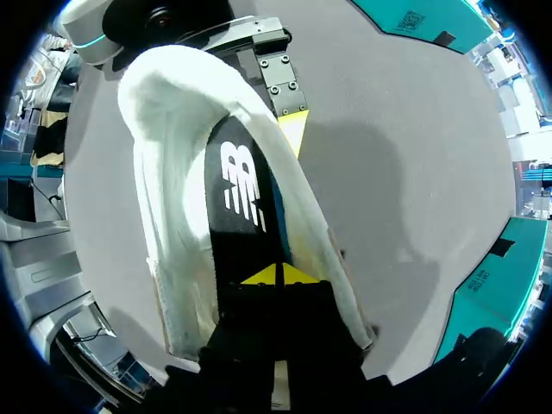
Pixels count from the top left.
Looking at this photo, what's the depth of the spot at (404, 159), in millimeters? 152 mm
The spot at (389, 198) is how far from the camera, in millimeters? 153 mm
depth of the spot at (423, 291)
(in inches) 6.1 in
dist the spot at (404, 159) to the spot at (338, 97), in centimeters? 9.2 cm
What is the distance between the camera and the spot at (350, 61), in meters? 0.149 m
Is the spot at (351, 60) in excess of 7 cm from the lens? yes
